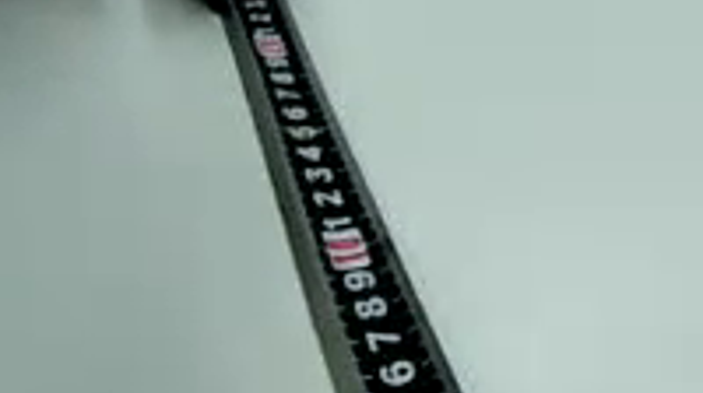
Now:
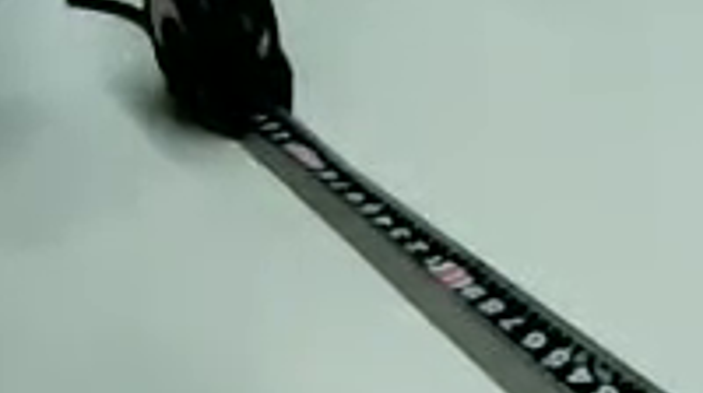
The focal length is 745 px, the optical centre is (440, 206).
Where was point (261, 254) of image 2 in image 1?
[175, 164]
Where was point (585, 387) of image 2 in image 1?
out of view
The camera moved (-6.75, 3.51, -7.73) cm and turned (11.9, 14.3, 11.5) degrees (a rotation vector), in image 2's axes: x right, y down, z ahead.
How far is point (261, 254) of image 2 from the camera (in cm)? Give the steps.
In image 1: (175, 164)
Lens distortion: too large to triangulate
Depth by eye ≈ 27.4 cm
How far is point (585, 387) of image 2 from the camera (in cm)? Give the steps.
In image 1: out of view, so can't triangulate
Depth by eye ≈ 21.1 cm
